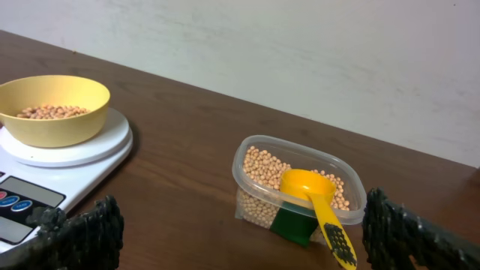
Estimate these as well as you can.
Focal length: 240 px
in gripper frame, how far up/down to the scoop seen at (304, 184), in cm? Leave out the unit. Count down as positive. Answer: +11.3
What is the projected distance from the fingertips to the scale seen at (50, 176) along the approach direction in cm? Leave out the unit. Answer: 15.2
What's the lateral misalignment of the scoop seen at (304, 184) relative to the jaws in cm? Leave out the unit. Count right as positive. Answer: +8.2
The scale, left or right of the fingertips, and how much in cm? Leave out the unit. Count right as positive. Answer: -21.1
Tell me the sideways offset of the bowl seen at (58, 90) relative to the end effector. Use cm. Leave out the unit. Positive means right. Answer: -25.0
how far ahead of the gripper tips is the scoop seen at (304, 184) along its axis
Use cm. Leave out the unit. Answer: 18.0
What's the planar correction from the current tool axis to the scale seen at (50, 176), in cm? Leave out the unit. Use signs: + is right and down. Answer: -21.1, +8.5
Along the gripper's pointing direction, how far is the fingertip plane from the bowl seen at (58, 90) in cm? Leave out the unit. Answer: 25.6
